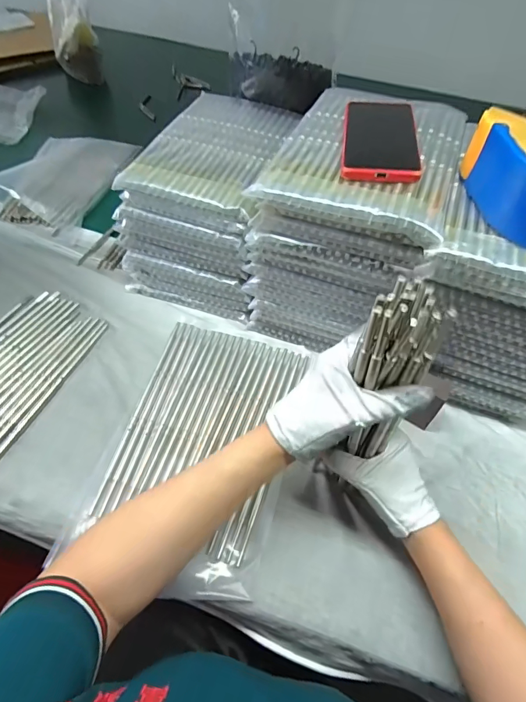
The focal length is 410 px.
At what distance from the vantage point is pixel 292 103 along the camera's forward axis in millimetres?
617

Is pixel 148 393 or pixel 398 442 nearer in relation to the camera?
pixel 398 442

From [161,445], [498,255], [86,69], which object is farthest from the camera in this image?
[86,69]

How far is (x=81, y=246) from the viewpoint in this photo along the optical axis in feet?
2.114

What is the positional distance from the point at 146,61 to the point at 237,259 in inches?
33.58

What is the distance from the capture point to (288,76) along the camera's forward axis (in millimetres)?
587

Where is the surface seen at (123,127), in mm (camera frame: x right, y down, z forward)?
(-369, -588, 1076)

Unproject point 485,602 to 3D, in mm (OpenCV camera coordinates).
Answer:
(176, 199, 323)

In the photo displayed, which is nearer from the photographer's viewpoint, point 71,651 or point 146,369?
point 71,651

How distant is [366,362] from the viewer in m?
0.277

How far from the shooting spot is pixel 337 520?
0.418 meters

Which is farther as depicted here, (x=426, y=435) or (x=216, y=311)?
(x=216, y=311)

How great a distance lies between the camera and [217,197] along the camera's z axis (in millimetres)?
468

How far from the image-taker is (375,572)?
0.389m

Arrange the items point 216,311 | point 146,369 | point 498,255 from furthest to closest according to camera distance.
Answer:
1. point 216,311
2. point 146,369
3. point 498,255

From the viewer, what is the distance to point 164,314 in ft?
1.900

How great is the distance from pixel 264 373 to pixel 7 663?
1.174 ft

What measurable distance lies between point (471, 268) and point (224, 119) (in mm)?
412

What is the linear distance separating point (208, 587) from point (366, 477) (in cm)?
17.6

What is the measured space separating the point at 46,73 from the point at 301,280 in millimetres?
998

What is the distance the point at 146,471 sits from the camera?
43.2cm

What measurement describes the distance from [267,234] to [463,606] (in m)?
0.379

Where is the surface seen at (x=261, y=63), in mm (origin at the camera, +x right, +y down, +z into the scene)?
(-2, -409, 582)
